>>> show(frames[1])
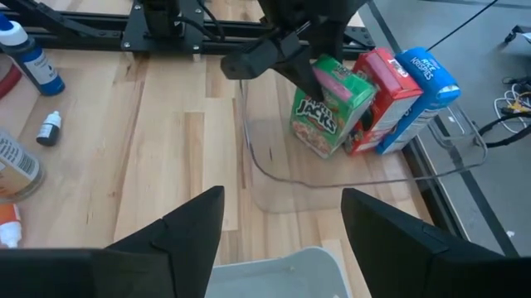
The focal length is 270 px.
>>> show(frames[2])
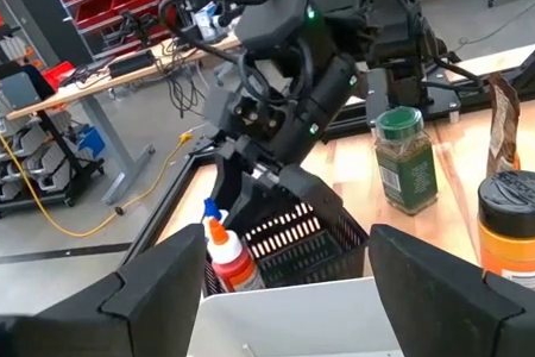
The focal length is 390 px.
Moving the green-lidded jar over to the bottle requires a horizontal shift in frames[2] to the right.
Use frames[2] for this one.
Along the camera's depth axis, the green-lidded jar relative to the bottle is farther.
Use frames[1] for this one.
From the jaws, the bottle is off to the left as seen in the photo.
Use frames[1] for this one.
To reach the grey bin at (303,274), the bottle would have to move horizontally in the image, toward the right.
